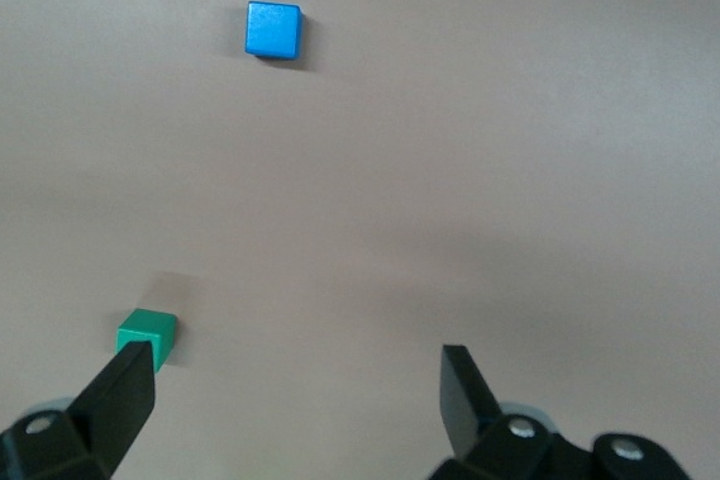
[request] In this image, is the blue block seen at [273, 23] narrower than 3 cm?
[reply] no
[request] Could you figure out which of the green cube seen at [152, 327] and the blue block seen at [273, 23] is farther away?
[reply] The green cube, by depth.
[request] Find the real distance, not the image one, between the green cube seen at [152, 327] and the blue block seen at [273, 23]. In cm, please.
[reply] They're about 36.5 cm apart.
